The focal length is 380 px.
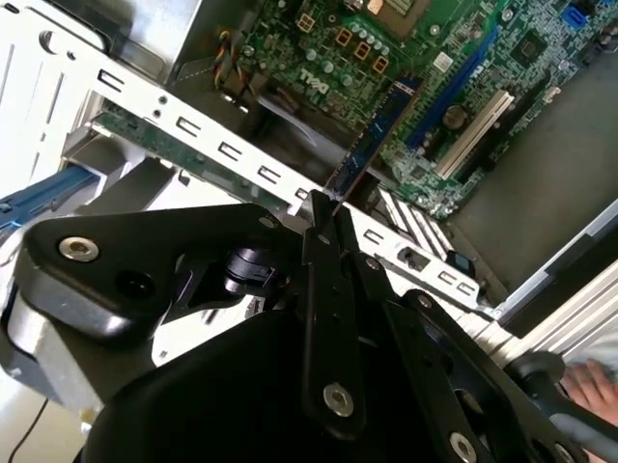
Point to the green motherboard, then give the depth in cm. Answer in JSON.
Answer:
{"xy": [483, 59], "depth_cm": 31.1}

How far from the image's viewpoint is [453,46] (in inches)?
12.06

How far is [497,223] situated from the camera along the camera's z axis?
12.58 inches

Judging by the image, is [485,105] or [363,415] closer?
[363,415]

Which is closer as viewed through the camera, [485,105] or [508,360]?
[485,105]

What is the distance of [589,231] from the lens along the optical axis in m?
0.217

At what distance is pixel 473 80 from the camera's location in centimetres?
31.9

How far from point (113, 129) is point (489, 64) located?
299mm

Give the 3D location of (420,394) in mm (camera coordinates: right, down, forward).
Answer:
(21, 30, 70)

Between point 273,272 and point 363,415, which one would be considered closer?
point 363,415

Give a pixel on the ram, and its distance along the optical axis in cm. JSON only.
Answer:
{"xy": [373, 135], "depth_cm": 14.5}

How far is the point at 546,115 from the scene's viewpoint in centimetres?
32.7

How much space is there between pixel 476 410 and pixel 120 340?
0.267 ft

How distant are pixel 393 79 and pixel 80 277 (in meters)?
0.306

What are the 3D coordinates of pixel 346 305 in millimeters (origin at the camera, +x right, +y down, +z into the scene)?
(9, 17, 89)

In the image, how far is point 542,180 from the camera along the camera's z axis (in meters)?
0.298

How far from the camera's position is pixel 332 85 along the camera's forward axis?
0.320 meters

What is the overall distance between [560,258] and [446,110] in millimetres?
160

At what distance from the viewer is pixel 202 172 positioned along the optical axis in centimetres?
29.3
